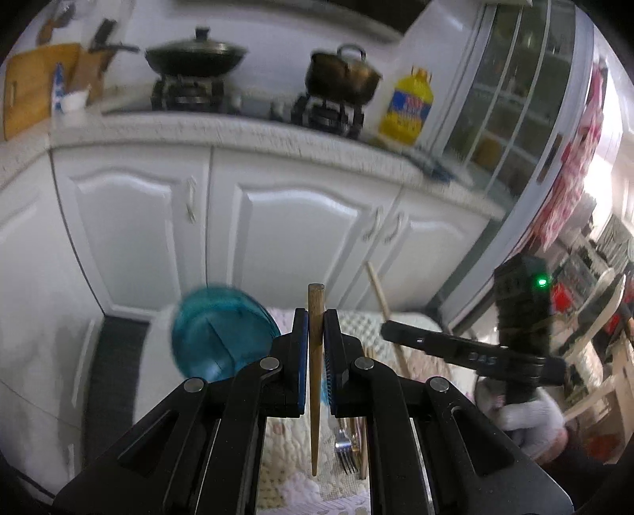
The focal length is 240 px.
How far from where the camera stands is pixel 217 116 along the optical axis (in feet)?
1.31

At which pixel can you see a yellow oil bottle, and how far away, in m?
(408, 105), 0.764 m

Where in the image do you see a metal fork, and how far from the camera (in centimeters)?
(344, 450), 26.7 centimeters

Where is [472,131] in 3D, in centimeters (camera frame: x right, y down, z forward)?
(69.8, -55.9, 79.6)

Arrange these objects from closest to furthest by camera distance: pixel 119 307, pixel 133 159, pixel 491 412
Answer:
1. pixel 491 412
2. pixel 133 159
3. pixel 119 307

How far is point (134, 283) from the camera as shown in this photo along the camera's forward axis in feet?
1.98

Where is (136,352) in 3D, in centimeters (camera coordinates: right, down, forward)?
(-63.2, 33.3, 65.2)

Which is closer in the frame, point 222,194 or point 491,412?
point 491,412

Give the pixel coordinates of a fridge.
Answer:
(515, 131)

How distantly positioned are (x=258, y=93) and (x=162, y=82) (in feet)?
1.33

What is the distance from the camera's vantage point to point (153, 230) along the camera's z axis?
50.0cm

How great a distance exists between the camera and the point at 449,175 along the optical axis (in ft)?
2.14

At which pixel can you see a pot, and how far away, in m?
[342,77], 0.517 m

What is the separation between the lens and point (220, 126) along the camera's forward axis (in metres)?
0.36

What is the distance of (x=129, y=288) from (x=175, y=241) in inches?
11.49

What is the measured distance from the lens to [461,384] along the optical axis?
15.39 inches

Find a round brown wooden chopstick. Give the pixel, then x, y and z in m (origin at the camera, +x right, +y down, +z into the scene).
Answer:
(316, 380), at (0.001, 0.063, 0.115)

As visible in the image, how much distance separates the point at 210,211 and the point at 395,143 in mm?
684

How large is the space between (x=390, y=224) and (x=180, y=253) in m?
0.56

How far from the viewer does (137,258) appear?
1.777 feet

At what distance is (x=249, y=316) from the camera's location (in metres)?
0.28

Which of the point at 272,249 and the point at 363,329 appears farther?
the point at 272,249

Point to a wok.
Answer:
(196, 55)
